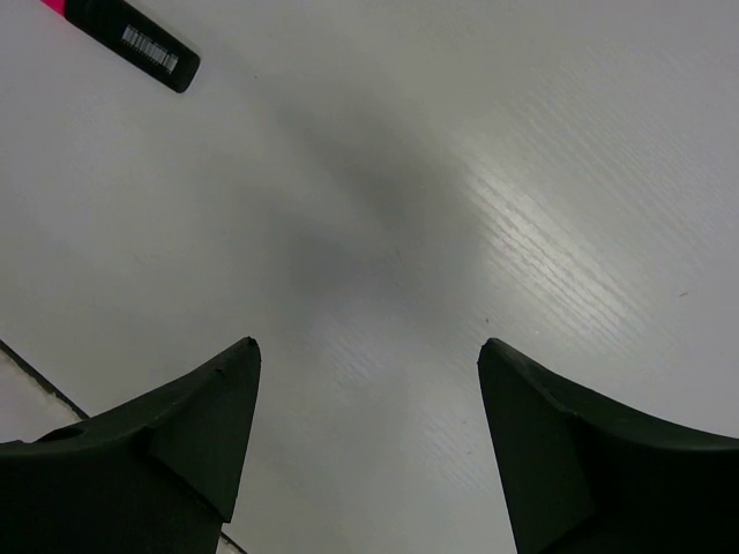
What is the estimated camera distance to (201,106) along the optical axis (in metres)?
0.26

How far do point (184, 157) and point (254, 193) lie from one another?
1.87 inches

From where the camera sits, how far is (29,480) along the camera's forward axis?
0.163 feet

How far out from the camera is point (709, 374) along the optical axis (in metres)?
0.25

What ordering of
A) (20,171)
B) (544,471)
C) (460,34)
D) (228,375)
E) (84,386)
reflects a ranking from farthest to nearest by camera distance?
(84,386) → (20,171) → (460,34) → (228,375) → (544,471)

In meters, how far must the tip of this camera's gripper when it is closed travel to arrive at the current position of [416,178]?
0.13

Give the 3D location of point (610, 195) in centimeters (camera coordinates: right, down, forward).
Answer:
(12.4, -4.6, 24.0)

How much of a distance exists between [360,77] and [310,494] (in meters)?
0.26

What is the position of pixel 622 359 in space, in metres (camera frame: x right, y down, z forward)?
(0.139, 0.044, 0.257)

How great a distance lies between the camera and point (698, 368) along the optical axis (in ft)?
0.83

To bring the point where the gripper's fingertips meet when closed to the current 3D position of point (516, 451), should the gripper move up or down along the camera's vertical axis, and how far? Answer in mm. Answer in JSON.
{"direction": "down", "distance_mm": 20}

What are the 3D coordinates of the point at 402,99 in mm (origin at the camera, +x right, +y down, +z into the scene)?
(13, -99, 244)

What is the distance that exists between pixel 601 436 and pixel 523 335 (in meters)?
0.20

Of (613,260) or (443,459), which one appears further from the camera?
(443,459)

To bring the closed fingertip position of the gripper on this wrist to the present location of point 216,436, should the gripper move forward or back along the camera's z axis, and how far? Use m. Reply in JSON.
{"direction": "back", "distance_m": 0.041}

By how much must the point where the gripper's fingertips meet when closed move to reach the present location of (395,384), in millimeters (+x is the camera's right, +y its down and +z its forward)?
(14, 41, 129)

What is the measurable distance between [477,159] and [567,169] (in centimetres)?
4.8

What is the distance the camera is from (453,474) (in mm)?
285

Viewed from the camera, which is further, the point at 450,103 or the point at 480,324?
the point at 480,324

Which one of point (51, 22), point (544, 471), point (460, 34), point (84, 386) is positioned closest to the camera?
point (544, 471)

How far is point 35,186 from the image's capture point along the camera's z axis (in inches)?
11.15

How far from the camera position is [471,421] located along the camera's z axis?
276 mm

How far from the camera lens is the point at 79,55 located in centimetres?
26.3

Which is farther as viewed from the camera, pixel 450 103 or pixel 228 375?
pixel 450 103

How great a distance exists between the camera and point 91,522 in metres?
0.06

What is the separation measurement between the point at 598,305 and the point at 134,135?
0.941 ft

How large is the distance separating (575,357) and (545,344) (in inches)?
0.73
